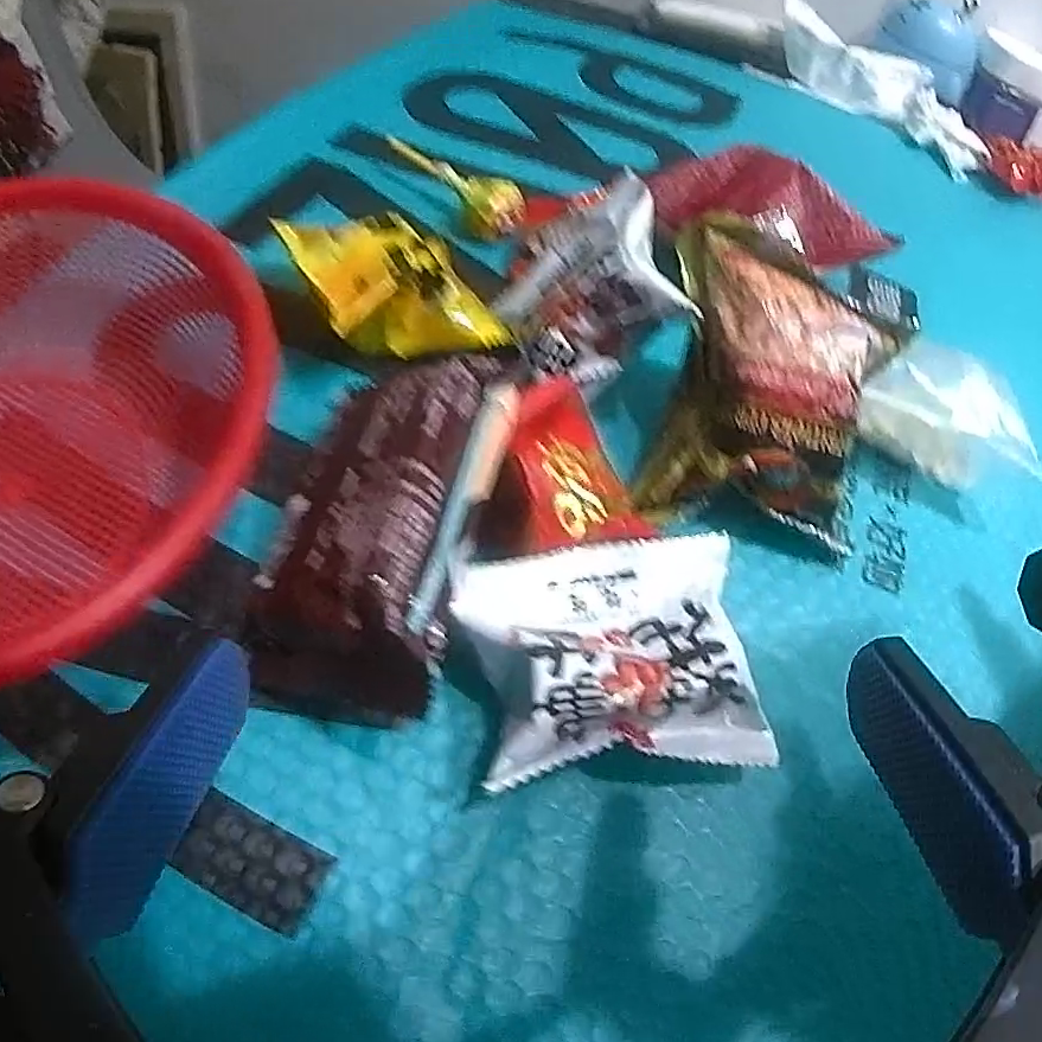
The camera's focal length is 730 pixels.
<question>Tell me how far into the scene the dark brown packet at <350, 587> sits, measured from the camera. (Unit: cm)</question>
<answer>15.4 cm</answer>
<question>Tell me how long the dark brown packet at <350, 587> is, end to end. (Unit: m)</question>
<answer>0.097 m</answer>
